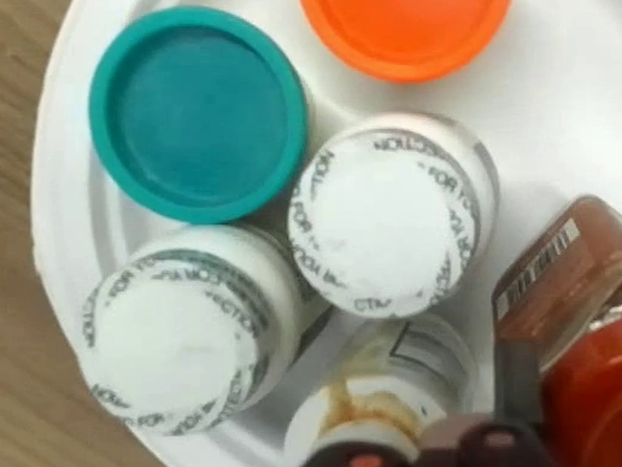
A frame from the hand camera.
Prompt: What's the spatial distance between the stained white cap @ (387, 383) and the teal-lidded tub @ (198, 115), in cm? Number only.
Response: 7.8

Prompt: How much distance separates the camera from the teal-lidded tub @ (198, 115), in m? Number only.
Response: 0.222

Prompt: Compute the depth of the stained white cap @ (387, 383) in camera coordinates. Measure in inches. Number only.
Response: 7.9

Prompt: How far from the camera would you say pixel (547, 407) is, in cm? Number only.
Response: 14.1

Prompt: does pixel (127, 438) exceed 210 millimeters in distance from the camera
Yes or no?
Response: yes

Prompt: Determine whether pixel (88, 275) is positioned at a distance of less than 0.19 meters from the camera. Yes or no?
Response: no

